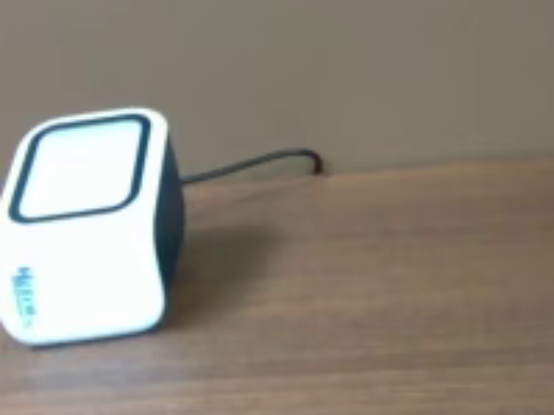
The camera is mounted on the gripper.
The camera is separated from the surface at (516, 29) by 58.2 cm.
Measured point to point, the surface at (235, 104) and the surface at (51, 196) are 17.0 cm apart.
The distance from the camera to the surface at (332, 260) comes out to 54.0 cm.
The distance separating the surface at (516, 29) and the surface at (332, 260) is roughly 19.9 cm.
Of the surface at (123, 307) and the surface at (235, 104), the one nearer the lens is the surface at (123, 307).
